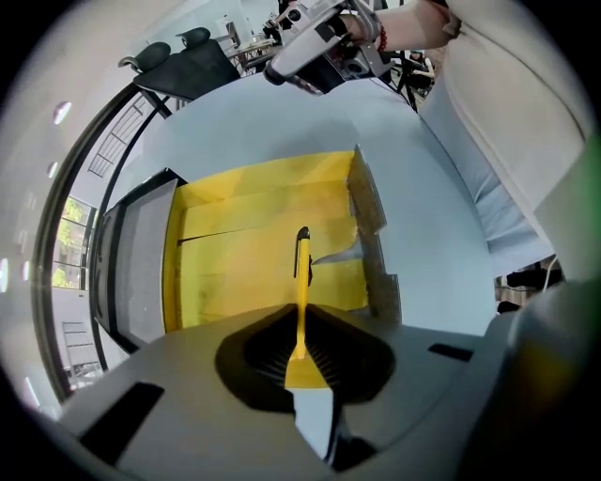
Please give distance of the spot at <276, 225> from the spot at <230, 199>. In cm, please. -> 7.4
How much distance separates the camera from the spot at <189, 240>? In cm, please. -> 16.5
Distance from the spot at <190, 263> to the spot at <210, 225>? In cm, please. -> 5.7
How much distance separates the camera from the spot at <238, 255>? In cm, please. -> 15.5
